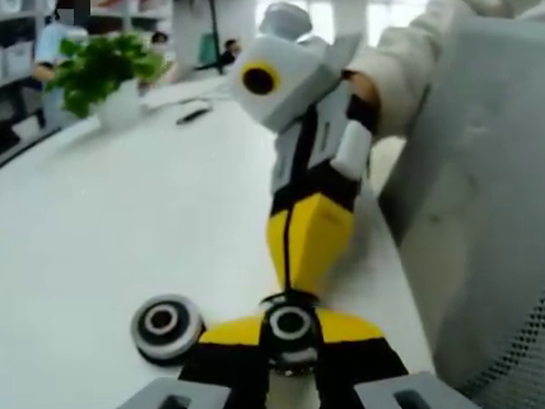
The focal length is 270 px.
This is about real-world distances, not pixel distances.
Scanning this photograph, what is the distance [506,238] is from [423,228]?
0.264 feet

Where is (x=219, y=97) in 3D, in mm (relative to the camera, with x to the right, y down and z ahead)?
(-178, -352, 839)

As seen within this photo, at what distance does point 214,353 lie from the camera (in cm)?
7.6

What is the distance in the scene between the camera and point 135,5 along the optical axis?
98.80 inches

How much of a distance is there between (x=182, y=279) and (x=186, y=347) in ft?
0.22

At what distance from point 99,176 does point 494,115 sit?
1.603 ft

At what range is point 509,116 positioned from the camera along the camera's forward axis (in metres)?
0.12

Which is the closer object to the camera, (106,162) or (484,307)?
(484,307)

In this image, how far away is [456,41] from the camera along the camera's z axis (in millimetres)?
156

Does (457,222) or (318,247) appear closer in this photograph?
(318,247)

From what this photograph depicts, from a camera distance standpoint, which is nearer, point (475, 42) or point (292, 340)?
point (292, 340)

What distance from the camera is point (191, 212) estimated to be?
0.25m

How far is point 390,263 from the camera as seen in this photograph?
0.563 feet

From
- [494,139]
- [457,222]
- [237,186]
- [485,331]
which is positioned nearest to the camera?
[485,331]

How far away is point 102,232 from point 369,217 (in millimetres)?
256

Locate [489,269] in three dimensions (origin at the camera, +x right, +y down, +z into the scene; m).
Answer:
(0.123, 0.039, 0.115)

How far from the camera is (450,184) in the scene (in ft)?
0.55

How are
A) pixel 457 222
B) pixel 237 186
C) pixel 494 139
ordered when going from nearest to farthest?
pixel 494 139, pixel 457 222, pixel 237 186

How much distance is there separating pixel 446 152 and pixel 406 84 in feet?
0.24

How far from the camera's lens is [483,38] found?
0.13 metres

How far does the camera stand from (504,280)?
0.334 feet

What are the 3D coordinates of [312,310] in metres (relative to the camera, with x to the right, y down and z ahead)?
(0.019, 0.052, 0.126)

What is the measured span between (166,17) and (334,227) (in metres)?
4.86
